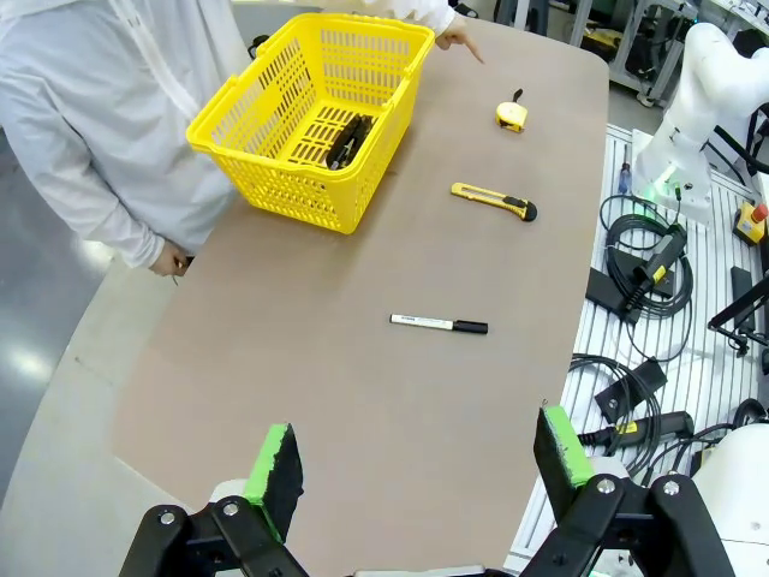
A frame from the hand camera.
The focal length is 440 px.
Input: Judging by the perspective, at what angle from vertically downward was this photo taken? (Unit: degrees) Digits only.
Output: 25
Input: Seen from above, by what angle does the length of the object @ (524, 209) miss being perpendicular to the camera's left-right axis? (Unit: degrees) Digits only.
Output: 60
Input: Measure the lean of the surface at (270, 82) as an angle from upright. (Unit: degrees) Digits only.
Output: 8
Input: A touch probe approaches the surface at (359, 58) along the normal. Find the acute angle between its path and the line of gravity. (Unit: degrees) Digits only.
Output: 83
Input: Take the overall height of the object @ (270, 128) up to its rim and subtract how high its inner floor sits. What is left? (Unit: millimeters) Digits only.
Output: 184
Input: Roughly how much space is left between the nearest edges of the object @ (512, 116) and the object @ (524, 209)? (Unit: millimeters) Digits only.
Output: 160
